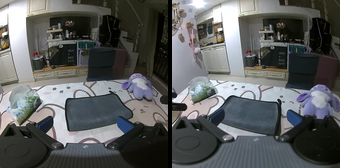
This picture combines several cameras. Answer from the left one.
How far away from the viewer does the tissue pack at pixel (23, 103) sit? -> 37.0cm from the camera.
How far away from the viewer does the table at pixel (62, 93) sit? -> 56.1cm from the camera.
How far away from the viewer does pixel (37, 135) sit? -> 6.6cm from the camera.
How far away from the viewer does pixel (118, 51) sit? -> 185.1cm from the camera.
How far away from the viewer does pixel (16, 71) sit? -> 187.4cm from the camera.
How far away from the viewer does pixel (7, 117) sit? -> 36.9cm from the camera.
